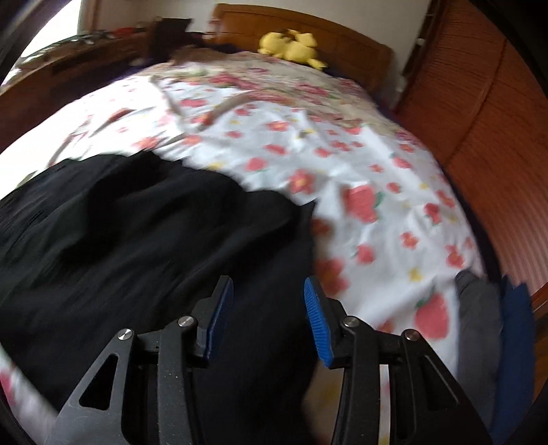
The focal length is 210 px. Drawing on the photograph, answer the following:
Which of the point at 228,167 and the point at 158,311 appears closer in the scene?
the point at 158,311

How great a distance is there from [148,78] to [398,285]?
97.1cm

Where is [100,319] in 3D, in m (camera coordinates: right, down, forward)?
(-0.144, 0.077, 0.129)

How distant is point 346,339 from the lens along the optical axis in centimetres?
6.7

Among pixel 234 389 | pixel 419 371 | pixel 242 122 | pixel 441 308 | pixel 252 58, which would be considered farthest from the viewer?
pixel 252 58

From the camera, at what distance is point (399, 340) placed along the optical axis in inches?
2.44

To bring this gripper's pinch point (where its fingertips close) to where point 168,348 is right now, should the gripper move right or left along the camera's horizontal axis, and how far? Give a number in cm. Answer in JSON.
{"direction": "left", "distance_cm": 3.4}

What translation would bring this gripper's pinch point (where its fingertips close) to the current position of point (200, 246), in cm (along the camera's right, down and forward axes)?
(-6.6, -2.2, 7.0)

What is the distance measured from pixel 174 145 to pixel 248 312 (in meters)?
0.304

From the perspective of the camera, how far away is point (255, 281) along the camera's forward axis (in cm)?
18.7

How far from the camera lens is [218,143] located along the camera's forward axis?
347 millimetres

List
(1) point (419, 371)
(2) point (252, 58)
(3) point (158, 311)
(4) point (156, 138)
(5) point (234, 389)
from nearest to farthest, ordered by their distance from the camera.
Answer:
(1) point (419, 371) → (5) point (234, 389) → (3) point (158, 311) → (4) point (156, 138) → (2) point (252, 58)

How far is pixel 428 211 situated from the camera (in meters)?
0.318

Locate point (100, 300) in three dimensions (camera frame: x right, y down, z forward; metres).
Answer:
(-0.150, 0.063, 0.139)

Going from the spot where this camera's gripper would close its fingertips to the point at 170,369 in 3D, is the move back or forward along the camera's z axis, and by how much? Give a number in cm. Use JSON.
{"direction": "back", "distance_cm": 8.1}

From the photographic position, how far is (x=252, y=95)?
23.00 inches

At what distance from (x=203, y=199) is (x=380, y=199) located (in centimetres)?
29.0

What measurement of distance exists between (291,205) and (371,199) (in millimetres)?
167

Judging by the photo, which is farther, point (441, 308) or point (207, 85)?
point (207, 85)

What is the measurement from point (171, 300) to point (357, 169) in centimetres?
39.2

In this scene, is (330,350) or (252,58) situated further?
(252,58)

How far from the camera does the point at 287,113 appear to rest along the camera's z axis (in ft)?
1.719

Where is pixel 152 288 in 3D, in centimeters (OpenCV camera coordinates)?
(-10.1, 5.0, 16.2)

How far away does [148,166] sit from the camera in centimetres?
23.7

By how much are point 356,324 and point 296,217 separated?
0.621 ft

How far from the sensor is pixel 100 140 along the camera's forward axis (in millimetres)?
298

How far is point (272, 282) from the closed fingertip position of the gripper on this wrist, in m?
0.059
